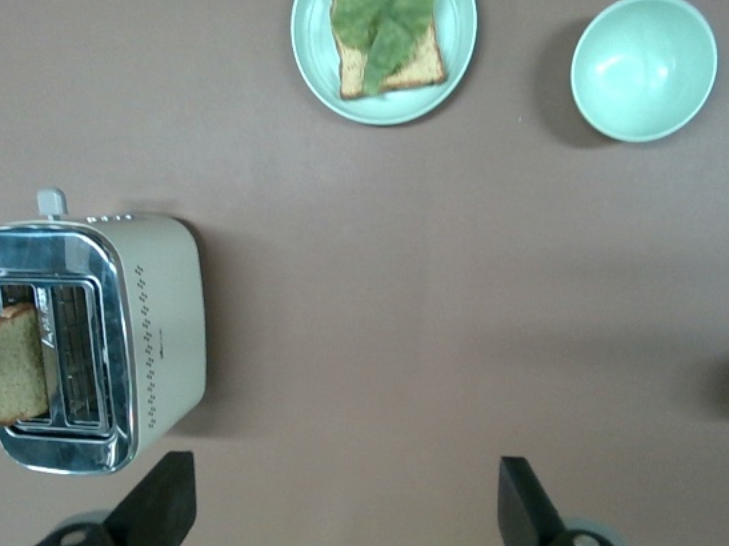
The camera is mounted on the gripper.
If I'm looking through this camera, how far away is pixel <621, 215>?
Roughly 56.8 centimeters.
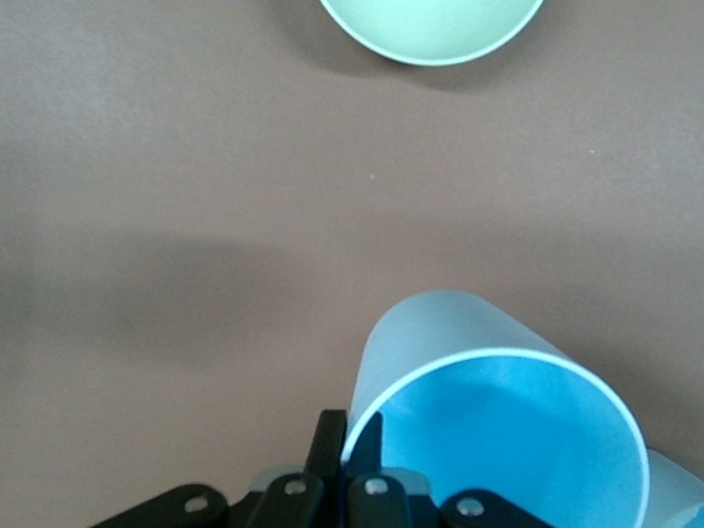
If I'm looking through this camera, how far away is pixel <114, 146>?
Roughly 34.4 centimeters.
